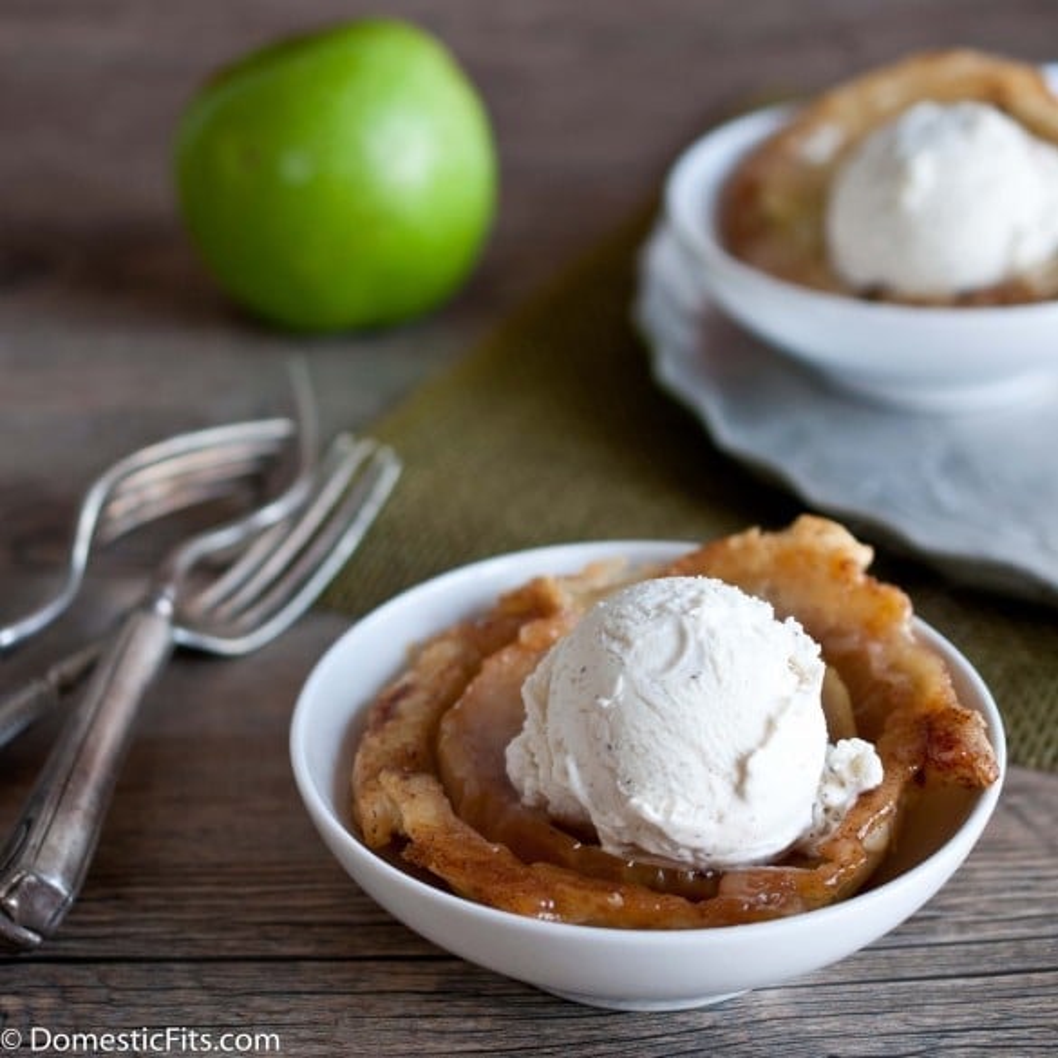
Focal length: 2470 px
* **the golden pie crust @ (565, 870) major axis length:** 10.5 cm
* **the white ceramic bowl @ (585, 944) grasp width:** 10.1 cm
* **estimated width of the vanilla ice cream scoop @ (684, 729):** 6.0 cm
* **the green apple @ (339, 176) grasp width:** 8.4 cm
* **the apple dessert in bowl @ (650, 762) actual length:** 11.8 cm
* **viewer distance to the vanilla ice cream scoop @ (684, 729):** 40.5 cm
